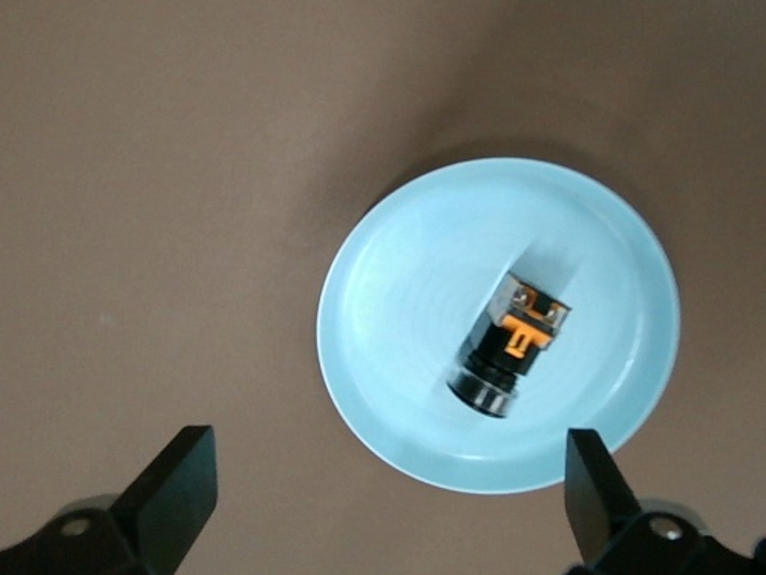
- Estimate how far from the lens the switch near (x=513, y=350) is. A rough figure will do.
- 28 cm.
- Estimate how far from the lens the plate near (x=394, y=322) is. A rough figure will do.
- 31 cm.
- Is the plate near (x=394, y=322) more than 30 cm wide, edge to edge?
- No.
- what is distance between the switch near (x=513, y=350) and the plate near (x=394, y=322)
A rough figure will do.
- 7 cm.
